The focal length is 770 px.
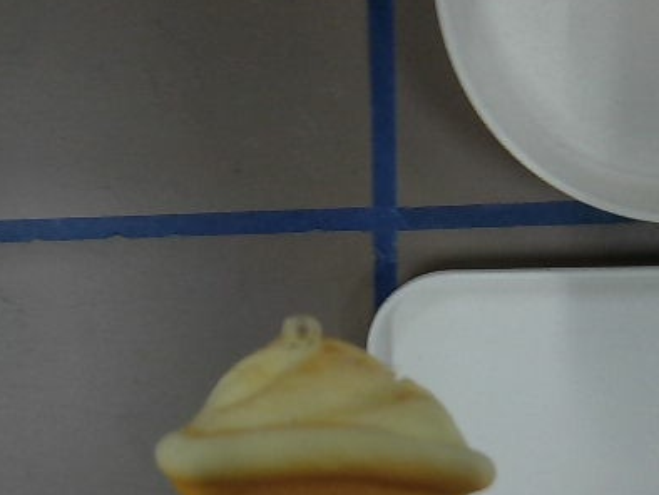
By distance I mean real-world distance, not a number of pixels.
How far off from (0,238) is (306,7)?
16.5 centimetres

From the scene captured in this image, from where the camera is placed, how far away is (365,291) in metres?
0.340

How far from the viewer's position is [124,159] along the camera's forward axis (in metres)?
0.325

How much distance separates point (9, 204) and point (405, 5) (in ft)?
0.609

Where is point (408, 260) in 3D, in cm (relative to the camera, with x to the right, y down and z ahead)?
(3.4, 0.6, 33.7)

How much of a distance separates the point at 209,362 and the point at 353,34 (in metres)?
0.155

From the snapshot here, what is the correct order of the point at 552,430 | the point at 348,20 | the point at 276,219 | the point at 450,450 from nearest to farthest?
1. the point at 450,450
2. the point at 348,20
3. the point at 276,219
4. the point at 552,430

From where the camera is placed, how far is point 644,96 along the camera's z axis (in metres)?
0.316

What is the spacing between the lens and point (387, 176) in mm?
327

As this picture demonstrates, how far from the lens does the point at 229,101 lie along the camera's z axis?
319mm

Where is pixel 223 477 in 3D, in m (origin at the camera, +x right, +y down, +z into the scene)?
(-0.015, 0.033, 0.109)

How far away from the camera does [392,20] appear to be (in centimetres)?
31.1

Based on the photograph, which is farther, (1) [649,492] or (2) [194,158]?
(1) [649,492]

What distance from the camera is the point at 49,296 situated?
34.1cm

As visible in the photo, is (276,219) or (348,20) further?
(276,219)

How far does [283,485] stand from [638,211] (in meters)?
0.237

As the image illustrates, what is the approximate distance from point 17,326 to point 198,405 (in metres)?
0.091

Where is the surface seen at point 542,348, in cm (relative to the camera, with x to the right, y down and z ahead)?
(9.3, 4.5, 34.5)

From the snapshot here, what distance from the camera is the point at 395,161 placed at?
0.325 m

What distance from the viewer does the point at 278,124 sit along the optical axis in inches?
12.65

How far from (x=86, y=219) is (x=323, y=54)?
12.3 centimetres

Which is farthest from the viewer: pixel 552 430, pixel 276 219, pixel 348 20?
pixel 552 430

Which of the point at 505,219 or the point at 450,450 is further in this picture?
the point at 505,219
